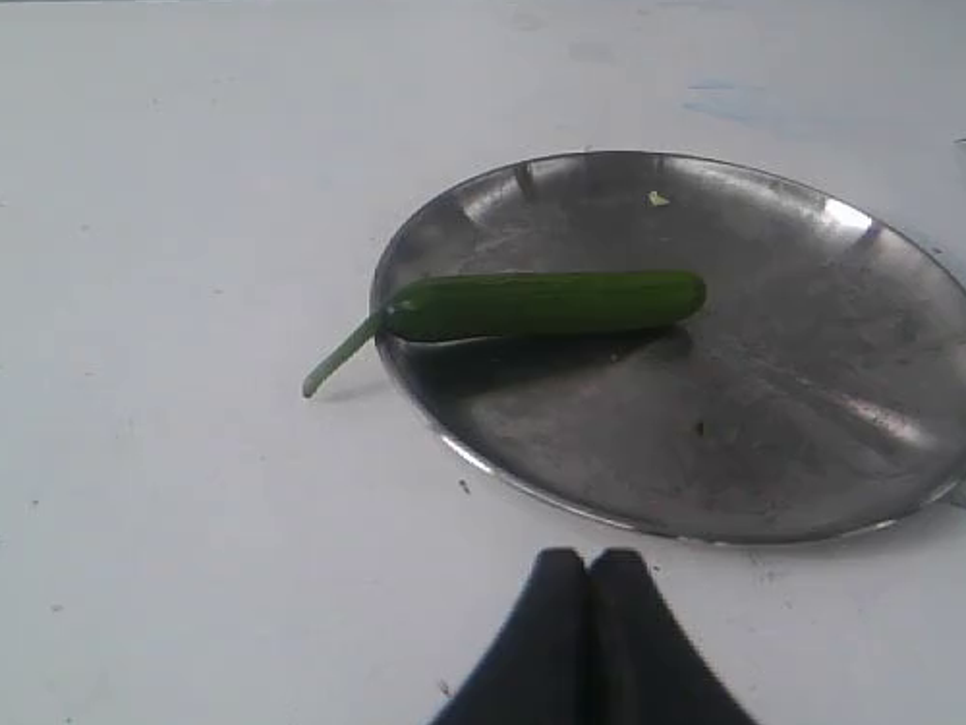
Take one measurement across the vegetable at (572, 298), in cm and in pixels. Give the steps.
Physical span ≈ 13.7 cm
Opposite edges: (345, 341), (697, 275)
Span in pixels = √((697 - 345)² + (341 - 275)²) = 358 px
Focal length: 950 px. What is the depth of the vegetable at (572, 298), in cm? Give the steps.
Distance = focal length · physical span / span in pixels = 950 · 13.7 / 358 = 36.4 cm
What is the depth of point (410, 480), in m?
0.31
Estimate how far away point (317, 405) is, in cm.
33.4
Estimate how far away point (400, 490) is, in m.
0.30
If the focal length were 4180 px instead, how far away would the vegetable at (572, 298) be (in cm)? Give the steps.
Distance = focal length · physical span / span in pixels = 4180 · 13.7 / 358 = 160.0 cm
